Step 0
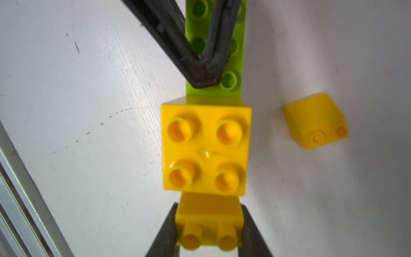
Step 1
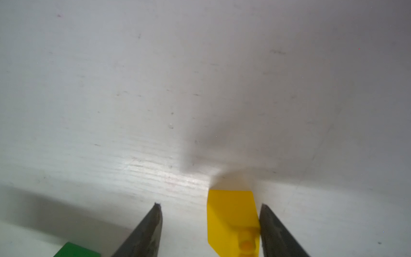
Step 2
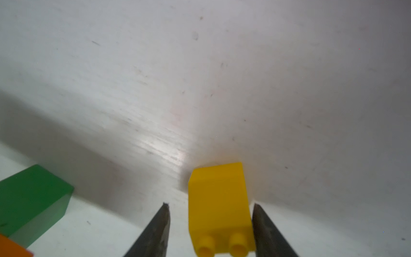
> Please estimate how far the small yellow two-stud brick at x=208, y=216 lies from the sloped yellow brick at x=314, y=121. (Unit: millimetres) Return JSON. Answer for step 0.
{"value_mm": 103}
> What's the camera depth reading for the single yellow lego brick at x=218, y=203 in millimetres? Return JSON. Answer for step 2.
{"value_mm": 82}
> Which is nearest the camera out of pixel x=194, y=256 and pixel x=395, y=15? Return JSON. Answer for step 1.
{"value": "pixel x=395, y=15"}
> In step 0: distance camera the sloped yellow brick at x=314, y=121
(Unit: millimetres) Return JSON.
{"value_mm": 122}
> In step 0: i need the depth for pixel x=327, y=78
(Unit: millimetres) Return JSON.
{"value_mm": 138}
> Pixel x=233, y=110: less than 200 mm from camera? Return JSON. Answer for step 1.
{"value": true}
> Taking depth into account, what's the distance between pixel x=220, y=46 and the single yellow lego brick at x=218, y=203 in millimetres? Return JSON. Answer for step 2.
{"value_mm": 74}
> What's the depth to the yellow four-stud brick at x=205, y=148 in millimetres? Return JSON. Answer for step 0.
{"value_mm": 66}
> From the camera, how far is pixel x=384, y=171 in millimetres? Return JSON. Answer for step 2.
{"value_mm": 94}
